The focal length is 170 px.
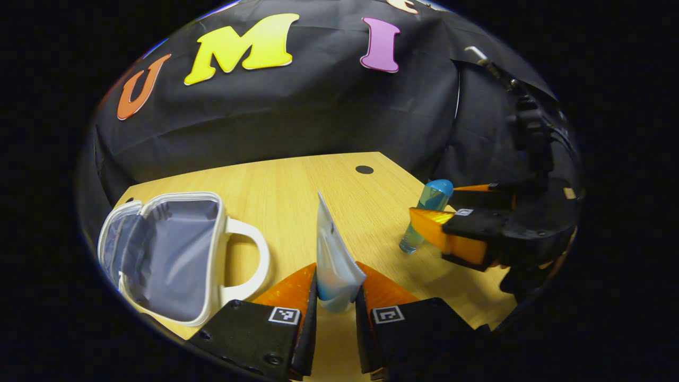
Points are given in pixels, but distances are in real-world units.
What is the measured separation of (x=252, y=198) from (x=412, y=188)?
16.41 inches

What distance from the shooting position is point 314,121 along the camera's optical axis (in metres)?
0.472

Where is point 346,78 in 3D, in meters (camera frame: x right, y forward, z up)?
(0.024, 0.408, 0.405)

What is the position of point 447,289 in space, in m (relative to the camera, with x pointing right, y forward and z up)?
(0.178, 0.187, -0.178)

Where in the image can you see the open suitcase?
(164, 255)

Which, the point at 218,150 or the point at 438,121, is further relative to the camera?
the point at 438,121

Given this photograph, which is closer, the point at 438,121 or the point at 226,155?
the point at 226,155

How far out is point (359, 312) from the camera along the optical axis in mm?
70

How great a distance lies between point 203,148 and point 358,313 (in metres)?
0.586

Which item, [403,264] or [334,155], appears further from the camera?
[334,155]

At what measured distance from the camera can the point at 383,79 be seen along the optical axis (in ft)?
1.425

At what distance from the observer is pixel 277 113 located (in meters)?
0.413

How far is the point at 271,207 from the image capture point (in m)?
0.334

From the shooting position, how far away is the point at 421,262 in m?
0.238

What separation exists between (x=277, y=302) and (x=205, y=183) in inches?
19.46

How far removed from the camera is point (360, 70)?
15.67 inches

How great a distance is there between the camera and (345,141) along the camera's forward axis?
556 millimetres

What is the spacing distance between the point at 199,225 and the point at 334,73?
1.861 ft
